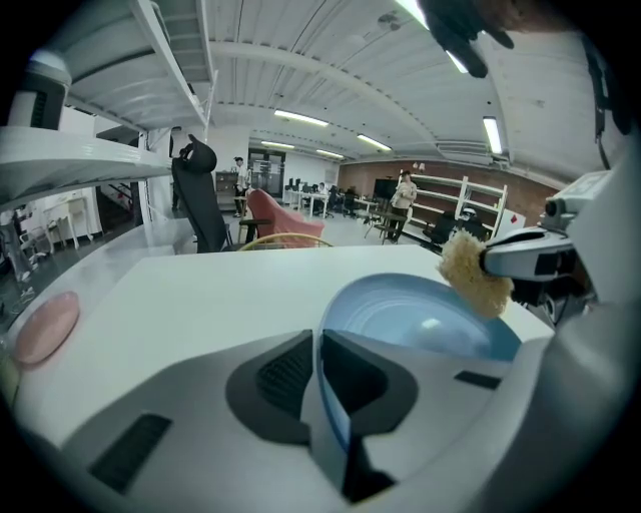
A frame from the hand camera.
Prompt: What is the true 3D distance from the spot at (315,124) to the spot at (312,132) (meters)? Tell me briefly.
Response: Roughly 0.63 m.

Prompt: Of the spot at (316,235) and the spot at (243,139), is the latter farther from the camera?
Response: Yes

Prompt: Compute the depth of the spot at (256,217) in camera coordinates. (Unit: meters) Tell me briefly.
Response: 1.29 m from the camera.

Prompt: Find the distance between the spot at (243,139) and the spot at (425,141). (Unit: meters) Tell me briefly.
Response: 5.06 m or so.

